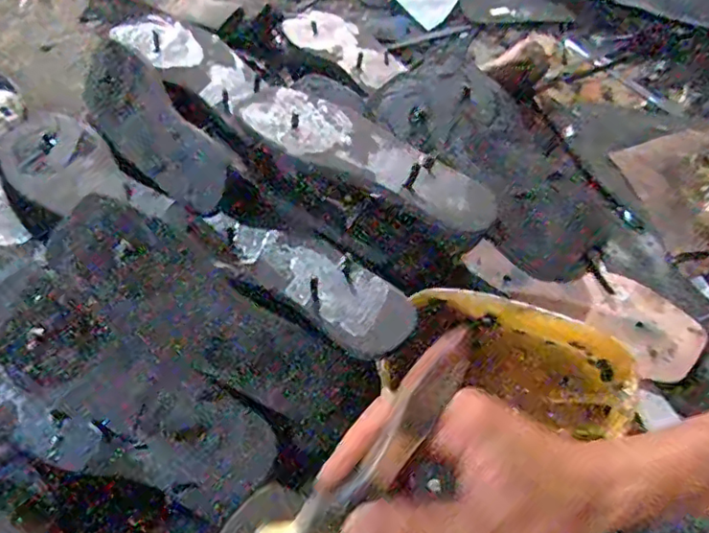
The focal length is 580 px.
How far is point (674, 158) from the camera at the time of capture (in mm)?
621

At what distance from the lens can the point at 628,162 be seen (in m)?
0.625

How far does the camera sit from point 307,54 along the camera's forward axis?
0.666 m

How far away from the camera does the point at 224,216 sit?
0.534 metres

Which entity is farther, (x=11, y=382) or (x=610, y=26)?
(x=610, y=26)

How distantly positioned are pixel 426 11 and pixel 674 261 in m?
0.438

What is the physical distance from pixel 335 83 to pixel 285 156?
0.424 ft

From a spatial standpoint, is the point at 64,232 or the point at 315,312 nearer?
the point at 315,312

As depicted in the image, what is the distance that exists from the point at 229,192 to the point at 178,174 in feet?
0.174

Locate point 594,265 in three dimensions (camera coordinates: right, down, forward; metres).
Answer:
(0.236, -0.001, 0.566)

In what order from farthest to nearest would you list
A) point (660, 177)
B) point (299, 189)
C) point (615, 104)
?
1. point (615, 104)
2. point (660, 177)
3. point (299, 189)

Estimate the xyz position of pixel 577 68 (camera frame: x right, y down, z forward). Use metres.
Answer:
(0.280, -0.249, 0.723)

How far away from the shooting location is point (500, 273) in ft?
1.897

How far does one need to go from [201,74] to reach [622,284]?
476 millimetres

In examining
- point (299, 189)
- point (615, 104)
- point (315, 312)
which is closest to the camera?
point (315, 312)

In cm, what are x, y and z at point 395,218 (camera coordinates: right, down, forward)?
(3.7, -4.4, 51.8)

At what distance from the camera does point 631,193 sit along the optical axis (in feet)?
1.961

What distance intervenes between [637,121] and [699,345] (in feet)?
1.017

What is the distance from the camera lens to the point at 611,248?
571 mm

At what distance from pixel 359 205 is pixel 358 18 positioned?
0.372m

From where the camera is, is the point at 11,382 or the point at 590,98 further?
the point at 590,98

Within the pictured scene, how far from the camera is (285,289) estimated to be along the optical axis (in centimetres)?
50.0

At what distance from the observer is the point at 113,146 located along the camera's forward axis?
1.905 feet
